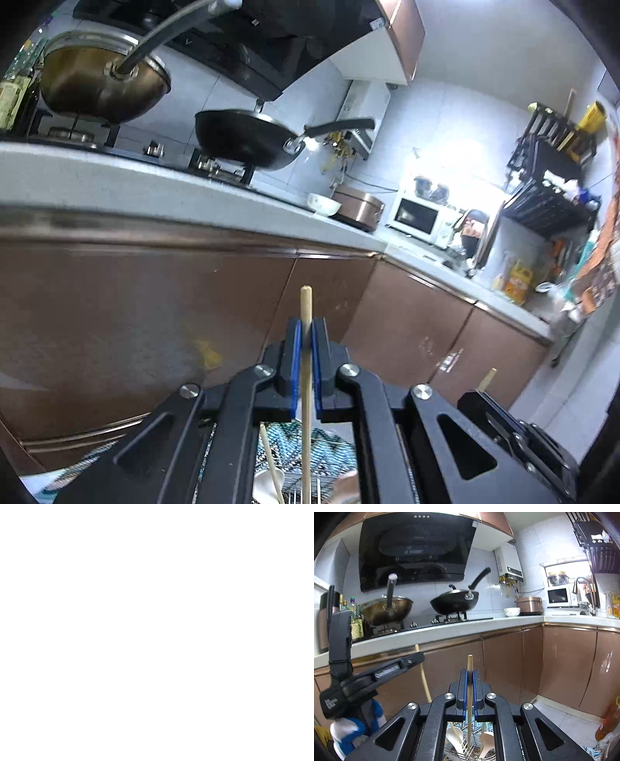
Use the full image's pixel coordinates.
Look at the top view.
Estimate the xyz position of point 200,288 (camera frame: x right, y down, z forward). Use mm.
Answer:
(-137, 37, 284)

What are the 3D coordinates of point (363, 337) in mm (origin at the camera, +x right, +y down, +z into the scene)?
(245, 330, 976)

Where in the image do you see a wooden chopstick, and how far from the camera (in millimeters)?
(306,306), 129 millimeters

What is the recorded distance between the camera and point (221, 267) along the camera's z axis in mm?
301

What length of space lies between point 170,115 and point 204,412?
830 mm

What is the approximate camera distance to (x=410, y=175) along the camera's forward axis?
136.7 centimetres

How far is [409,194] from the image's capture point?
53.64 inches

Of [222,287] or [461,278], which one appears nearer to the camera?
[222,287]

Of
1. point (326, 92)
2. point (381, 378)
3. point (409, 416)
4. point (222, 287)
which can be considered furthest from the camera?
point (326, 92)

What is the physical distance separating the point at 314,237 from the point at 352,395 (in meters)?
0.39

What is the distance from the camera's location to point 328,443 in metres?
0.33

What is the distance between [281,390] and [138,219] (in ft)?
0.67

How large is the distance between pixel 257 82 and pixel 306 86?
0.37 meters

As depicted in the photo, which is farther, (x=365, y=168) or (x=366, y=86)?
(x=365, y=168)

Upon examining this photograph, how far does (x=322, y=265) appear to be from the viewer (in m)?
0.55

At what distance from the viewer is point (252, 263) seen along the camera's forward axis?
0.35m

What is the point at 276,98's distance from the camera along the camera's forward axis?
78.0 cm

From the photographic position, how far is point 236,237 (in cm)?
30.0
